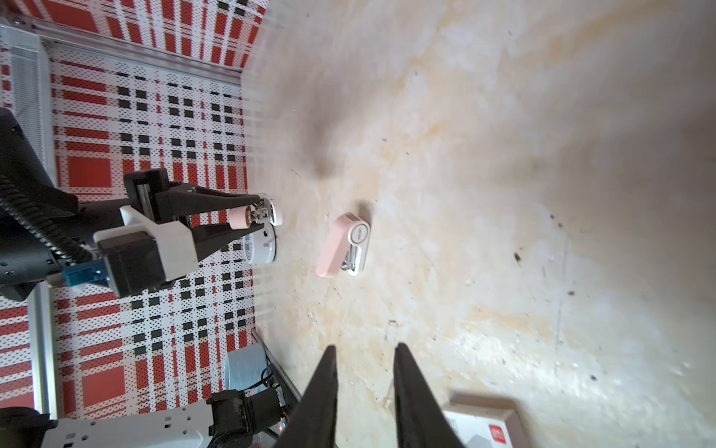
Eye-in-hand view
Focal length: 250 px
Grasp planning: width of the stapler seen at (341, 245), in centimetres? Approx. 4.5 cm
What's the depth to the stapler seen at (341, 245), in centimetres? Approx. 25.1 cm
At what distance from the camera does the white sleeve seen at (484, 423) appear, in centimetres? Approx. 15.5 cm
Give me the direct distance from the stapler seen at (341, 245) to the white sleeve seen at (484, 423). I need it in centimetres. Approx. 16.6 cm
